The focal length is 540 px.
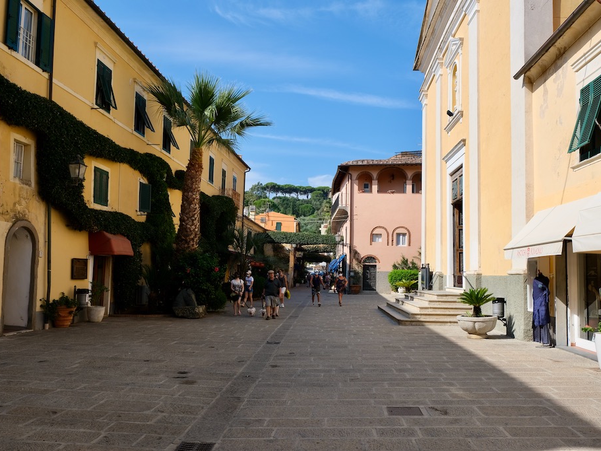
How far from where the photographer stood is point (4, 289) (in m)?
11.8

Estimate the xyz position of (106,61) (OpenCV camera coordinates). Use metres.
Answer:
(-6.02, -5.08, 16.72)

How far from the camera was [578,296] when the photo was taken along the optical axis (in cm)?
1055

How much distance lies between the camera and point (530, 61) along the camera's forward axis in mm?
11665

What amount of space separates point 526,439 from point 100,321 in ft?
42.3

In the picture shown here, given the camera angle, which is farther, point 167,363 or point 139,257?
point 139,257

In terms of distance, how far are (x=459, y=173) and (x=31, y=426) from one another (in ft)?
53.0

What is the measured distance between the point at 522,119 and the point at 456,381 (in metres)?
7.10

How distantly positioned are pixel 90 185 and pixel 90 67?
3468 mm

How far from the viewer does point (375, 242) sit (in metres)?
40.0

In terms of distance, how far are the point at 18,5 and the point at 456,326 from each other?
13.7 metres

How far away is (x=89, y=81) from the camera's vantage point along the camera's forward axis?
1563 cm

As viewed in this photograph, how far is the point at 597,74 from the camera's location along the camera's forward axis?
9520 mm

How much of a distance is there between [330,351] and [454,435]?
5.60 meters

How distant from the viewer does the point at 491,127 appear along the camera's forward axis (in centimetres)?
1458

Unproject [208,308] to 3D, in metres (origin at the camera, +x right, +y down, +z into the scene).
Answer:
(-3.26, 2.94, 18.99)

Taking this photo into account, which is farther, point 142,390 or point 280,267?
point 280,267

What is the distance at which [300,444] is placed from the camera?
4844mm

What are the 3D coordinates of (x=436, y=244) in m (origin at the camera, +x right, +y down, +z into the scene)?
(5.56, 0.78, 21.79)

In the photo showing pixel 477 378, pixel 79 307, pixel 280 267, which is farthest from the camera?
pixel 280 267

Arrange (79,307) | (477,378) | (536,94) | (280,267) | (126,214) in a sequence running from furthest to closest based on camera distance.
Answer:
(280,267)
(126,214)
(79,307)
(536,94)
(477,378)

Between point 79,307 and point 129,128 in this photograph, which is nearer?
point 79,307

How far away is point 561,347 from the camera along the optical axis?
10.8m
